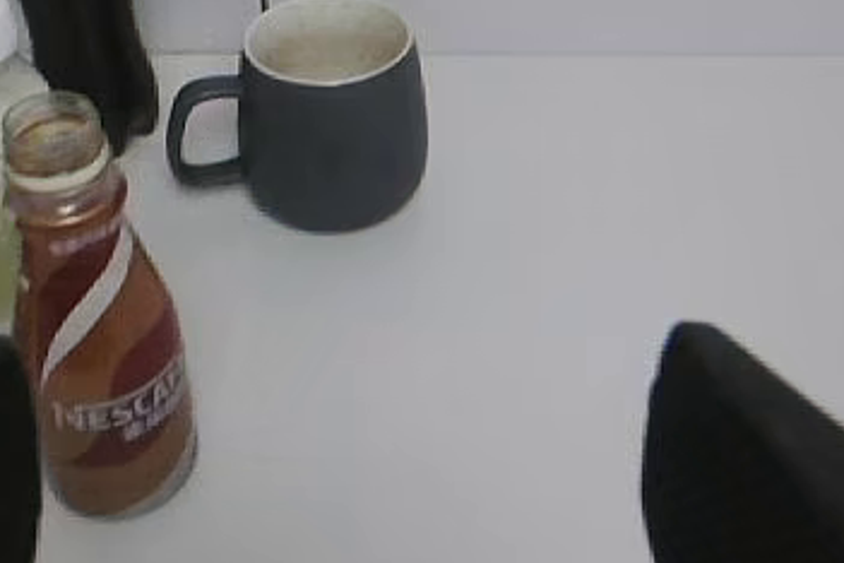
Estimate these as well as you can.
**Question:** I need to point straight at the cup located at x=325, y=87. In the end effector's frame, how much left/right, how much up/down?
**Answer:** 0.3 centimeters to the left, then 9.5 centimeters down

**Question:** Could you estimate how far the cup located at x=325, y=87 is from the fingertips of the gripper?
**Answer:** ~37.2 centimeters

